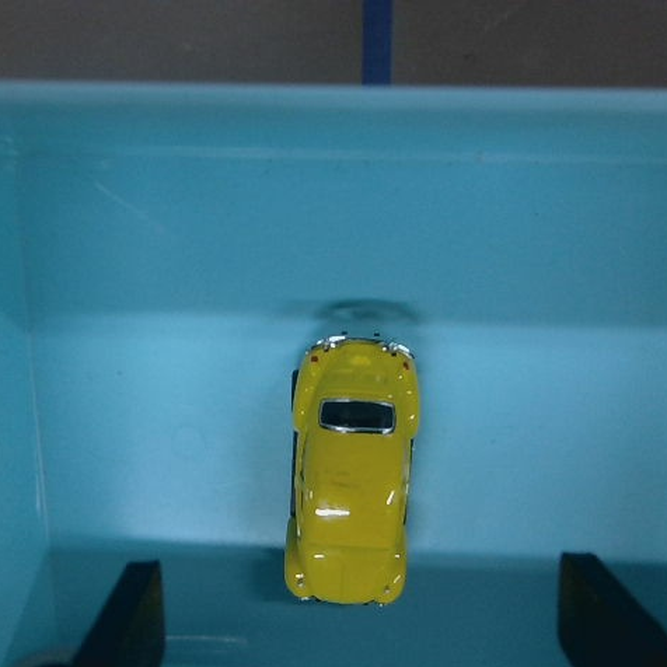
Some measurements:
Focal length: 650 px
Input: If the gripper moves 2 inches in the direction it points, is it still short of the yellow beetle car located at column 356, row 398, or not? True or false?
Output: True.
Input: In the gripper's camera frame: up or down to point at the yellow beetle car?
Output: Up.
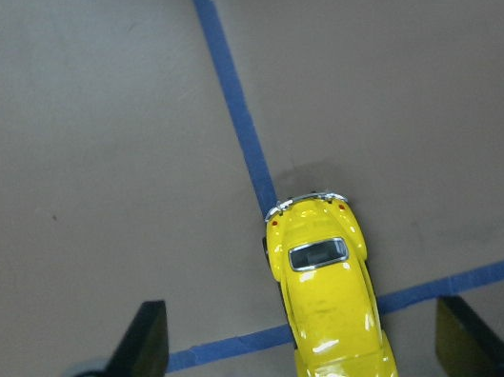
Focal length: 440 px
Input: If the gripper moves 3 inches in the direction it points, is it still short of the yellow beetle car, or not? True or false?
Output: False.
